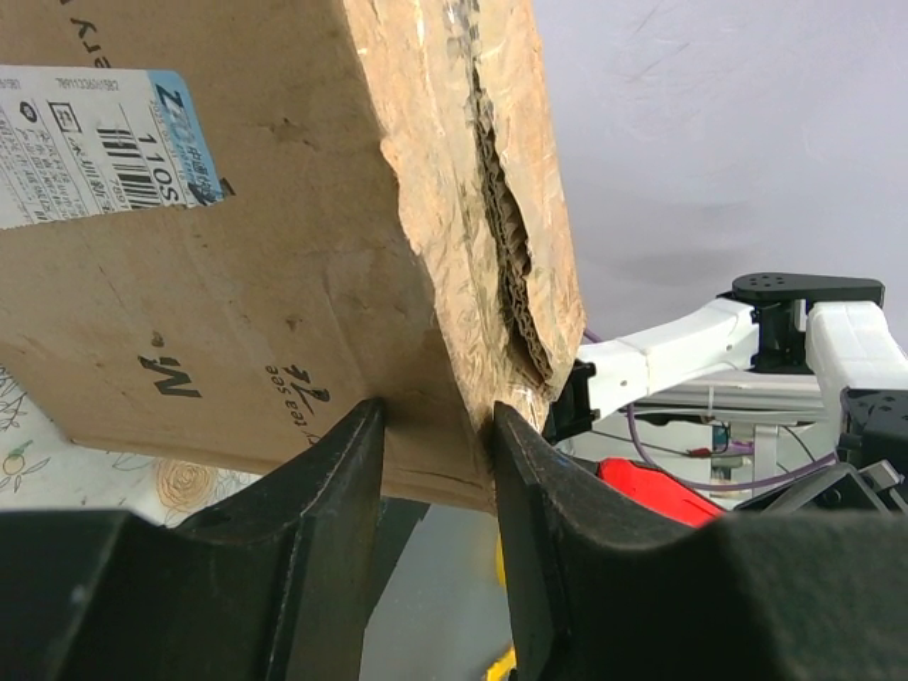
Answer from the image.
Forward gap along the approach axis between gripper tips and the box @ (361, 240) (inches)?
About 0.3 inches along the axis.

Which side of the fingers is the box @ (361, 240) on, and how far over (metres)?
Roughly 0.015 metres left.

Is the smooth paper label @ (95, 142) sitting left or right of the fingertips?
Left, that's it.

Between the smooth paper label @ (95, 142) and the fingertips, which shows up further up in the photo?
In the photo, the smooth paper label @ (95, 142) appears further up.

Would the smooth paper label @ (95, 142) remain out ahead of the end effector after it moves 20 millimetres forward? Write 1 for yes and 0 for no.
1

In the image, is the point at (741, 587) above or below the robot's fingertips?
The point at (741, 587) appears below the robot's fingertips in the image.

